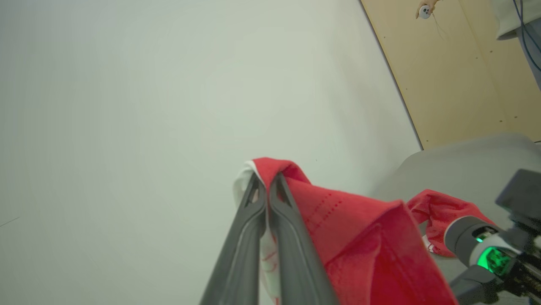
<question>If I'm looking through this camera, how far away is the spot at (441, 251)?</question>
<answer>44.9 cm</answer>
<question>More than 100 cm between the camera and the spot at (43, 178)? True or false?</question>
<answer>false</answer>
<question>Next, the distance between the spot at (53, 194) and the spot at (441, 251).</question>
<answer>90.6 cm</answer>
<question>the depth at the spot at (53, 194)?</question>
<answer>45.7 cm</answer>
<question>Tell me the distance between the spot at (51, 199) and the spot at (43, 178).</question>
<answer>5.2 cm</answer>
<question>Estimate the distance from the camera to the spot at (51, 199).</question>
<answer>45.6 cm</answer>
